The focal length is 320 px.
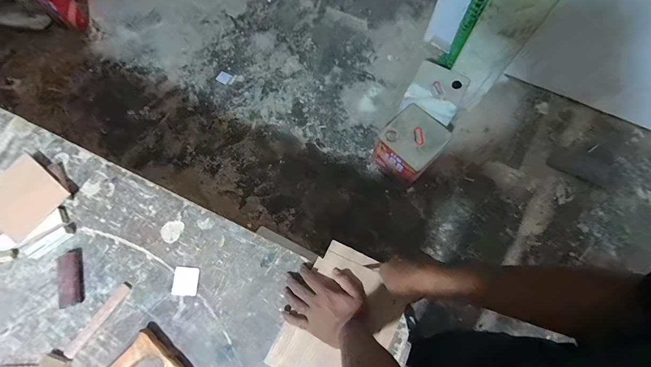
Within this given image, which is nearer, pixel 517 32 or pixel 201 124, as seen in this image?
pixel 517 32

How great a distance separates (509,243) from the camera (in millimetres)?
1430

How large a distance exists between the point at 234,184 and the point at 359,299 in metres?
1.125

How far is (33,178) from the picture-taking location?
26.53 inches

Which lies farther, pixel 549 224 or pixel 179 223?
pixel 549 224

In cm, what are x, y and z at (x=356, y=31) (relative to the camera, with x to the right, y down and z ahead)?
(17.7, -87.8, 183.8)

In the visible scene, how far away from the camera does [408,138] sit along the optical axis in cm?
135.8

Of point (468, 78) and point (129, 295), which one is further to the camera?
point (468, 78)

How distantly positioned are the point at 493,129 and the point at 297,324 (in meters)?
1.486

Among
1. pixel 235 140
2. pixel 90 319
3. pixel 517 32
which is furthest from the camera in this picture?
pixel 235 140

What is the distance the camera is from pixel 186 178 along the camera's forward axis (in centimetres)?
156.2

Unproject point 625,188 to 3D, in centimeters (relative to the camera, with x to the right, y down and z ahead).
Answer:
(142.5, 2.2, 151.2)

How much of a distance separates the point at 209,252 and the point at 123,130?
4.414ft

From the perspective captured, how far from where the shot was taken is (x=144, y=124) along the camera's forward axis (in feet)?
5.424

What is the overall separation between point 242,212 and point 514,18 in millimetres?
1355

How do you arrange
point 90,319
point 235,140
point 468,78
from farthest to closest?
point 235,140 > point 468,78 > point 90,319

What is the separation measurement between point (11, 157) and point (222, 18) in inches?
58.50

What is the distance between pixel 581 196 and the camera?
1.507 m

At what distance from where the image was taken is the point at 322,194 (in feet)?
5.042

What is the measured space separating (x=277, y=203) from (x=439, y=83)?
93.9 centimetres

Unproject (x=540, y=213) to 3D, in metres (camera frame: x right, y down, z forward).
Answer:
(0.993, 0.140, 1.473)

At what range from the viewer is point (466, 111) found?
157.0 centimetres

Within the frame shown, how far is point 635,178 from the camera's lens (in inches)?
59.78
